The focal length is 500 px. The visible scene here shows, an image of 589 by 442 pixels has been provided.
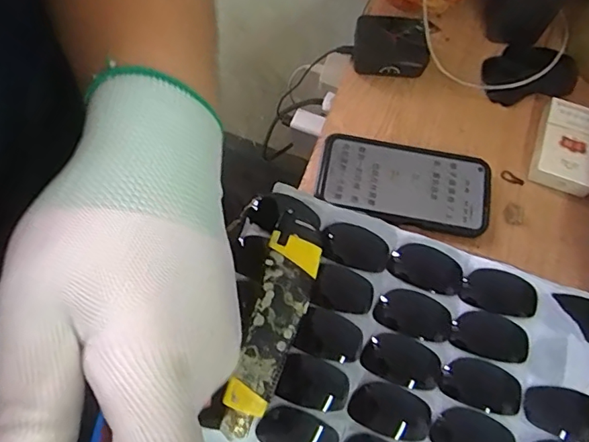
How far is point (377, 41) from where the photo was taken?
53.7cm

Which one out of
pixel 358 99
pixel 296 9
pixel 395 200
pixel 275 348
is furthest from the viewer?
pixel 296 9

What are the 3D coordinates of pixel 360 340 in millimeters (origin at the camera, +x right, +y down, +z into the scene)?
(47, 86, 364)

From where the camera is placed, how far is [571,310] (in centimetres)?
37.8

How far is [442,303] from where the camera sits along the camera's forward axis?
378mm

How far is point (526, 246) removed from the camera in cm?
49.1

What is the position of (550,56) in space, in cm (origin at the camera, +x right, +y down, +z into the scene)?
(27.9, -18.0, 55.4)

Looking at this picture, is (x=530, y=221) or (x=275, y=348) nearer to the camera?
(x=275, y=348)

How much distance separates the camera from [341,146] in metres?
0.498

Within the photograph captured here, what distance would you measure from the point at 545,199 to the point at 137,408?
1.553 ft

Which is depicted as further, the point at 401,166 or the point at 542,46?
the point at 542,46

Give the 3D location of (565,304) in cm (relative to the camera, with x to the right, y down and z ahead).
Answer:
(20.2, 6.2, 37.9)

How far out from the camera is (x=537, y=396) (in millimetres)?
360

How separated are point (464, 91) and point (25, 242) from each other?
48.1 centimetres

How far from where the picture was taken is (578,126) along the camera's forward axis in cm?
50.3

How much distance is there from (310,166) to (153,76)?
1.050 feet

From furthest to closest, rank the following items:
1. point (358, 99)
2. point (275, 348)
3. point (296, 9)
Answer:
point (296, 9), point (358, 99), point (275, 348)

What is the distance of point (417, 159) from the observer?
496 mm

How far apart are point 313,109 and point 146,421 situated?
53.1 centimetres

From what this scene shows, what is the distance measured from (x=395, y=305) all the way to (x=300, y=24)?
0.551m

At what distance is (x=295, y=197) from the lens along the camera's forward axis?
0.395 meters

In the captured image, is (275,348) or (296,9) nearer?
(275,348)

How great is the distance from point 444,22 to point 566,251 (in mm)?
282
